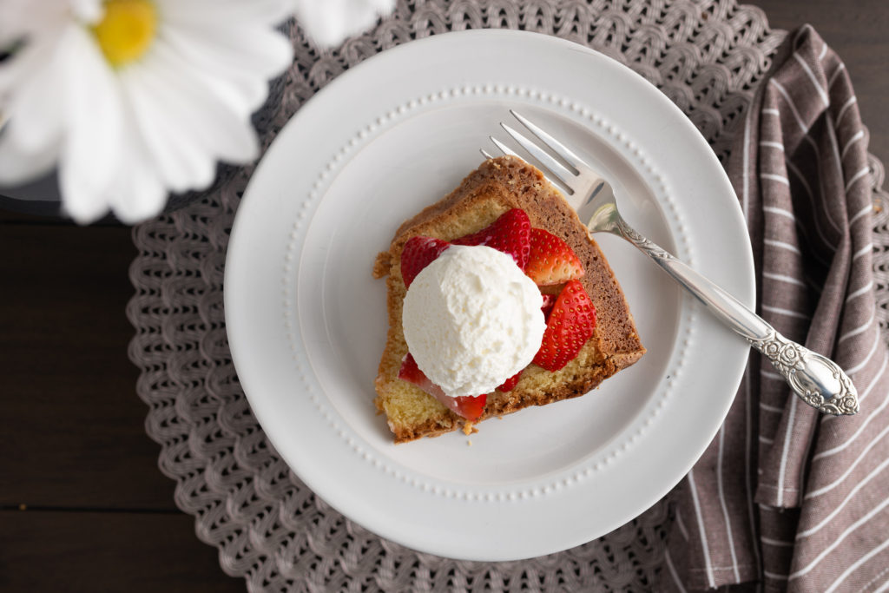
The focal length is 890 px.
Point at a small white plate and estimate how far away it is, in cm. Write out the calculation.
Location: (345, 319)
Edges: (353, 69), (609, 528)
Apparent size = sqrt((609 - 353)^2 + (528 - 69)^2) = 526 px
Real size ≈ 21.8 cm
Depth = focal length * real size / apparent size = 890 * 21.8 / 526 = 36.9 cm
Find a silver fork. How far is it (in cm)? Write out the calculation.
Location: (714, 299)
Edges: (501, 122), (855, 411)
Apparent size = sqrt((855 - 501)^2 + (411 - 122)^2) = 457 px
Real size ≈ 18.4 cm
Depth = focal length * real size / apparent size = 890 * 18.4 / 457 = 35.8 cm
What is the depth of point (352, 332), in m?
0.38
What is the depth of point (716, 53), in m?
0.38
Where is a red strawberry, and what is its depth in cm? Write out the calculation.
Location: (566, 327)
Edges: (549, 370), (582, 285)
Apparent size = sqrt((582 - 549)^2 + (370 - 285)^2) = 91 px
Real size ≈ 3.6 cm
Depth = focal length * real size / apparent size = 890 * 3.6 / 91 = 35.2 cm
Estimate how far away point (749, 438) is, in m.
0.38
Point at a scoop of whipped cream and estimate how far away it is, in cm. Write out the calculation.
Location: (473, 320)
Edges: (462, 395), (482, 246)
Apparent size = sqrt((482 - 462)^2 + (395 - 246)^2) = 150 px
Real size ≈ 5.5 cm
Depth = focal length * real size / apparent size = 890 * 5.5 / 150 = 32.6 cm
